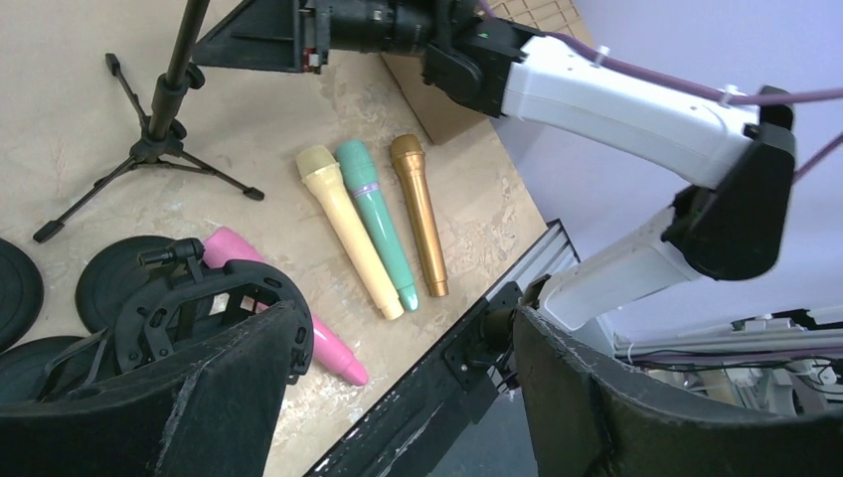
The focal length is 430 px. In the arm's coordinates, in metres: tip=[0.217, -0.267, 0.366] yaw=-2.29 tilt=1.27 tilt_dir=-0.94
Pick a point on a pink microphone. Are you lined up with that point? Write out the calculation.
Pink microphone: at (227, 245)
Going straight down, the gripper lands at: (207, 369)
Error right in the image ≈ -0.009 m, ignoring height (the point only appears right of the landing spot because of the viewpoint)
Error up in the image ≈ 0.115 m
Image right, in the arm's axes = (cos(yaw), sin(yaw)) = (cos(-2.29), sin(-2.29)) = (-0.659, -0.752)
Image up, in the arm's axes = (-sin(yaw), cos(yaw)) = (0.752, -0.659)
Move = error right * image right + error up * image up = -0.009 * (-0.659, -0.752) + 0.115 * (0.752, -0.659) = (0.092, -0.069) m
Goal = tip + move = (0.217, -0.267) + (0.092, -0.069) = (0.309, -0.336) m
Length of the move = sqrt(0.092^2 + (-0.069)^2) = 0.115 m
Lined up (within 0.02 m)? 0.115 >= 0.02, so no
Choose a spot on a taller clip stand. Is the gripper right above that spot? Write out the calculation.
Taller clip stand: at (162, 129)
Going straight down, the gripper lands at: (207, 369)
Error right in the image ≈ -0.086 m
Error up in the image ≈ 0.183 m
Image right, in the arm's axes = (cos(yaw), sin(yaw)) = (cos(-2.29), sin(-2.29)) = (-0.659, -0.752)
Image up, in the arm's axes = (-sin(yaw), cos(yaw)) = (0.752, -0.659)
Move = error right * image right + error up * image up = -0.086 * (-0.659, -0.752) + 0.183 * (0.752, -0.659) = (0.194, -0.056) m
Goal = tip + move = (0.217, -0.267) + (0.194, -0.056) = (0.411, -0.323) m
Length of the move = sqrt(0.194^2 + (-0.056)^2) = 0.202 m
Lined up (within 0.02 m)? 0.202 >= 0.02, so no
